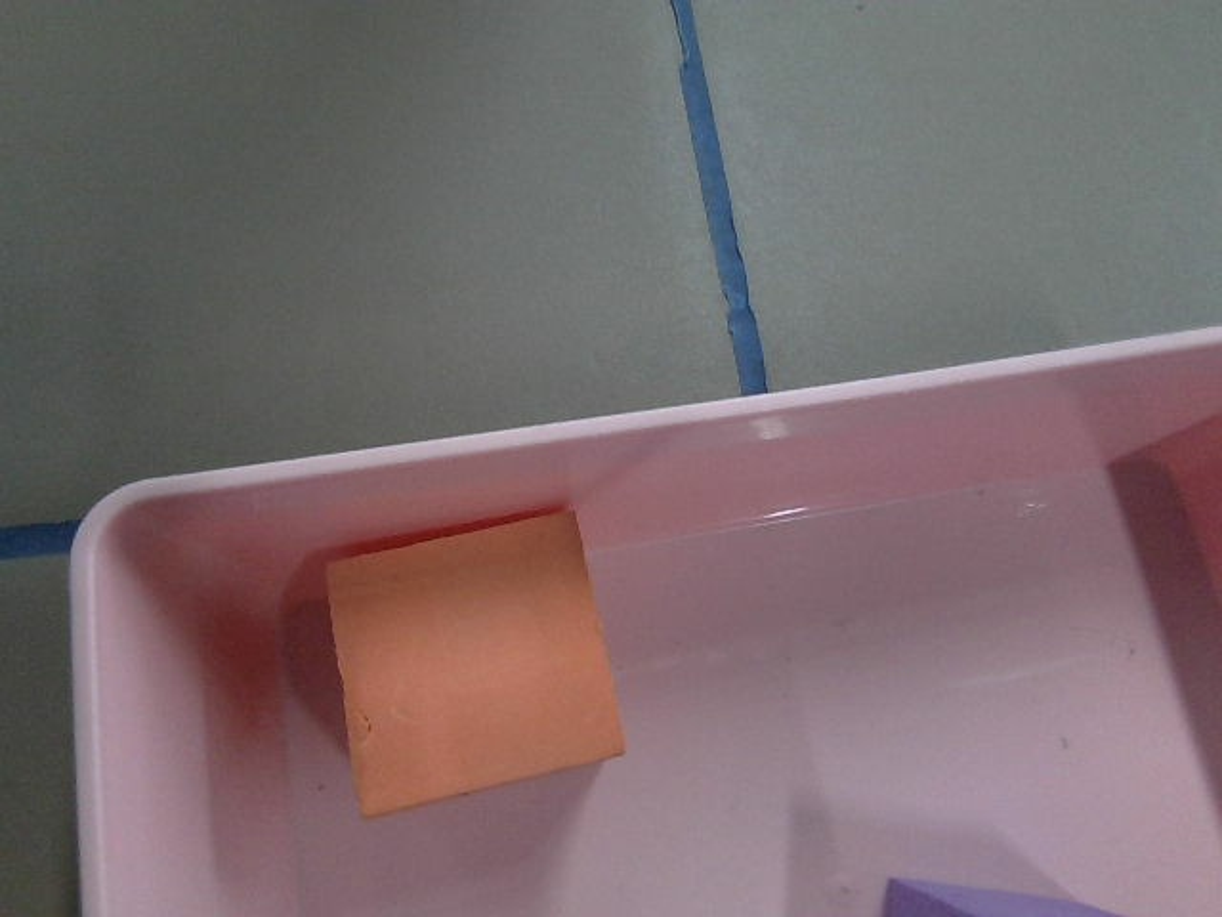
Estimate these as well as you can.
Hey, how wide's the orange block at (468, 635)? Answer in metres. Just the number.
0.061
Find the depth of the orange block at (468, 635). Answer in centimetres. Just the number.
21.2
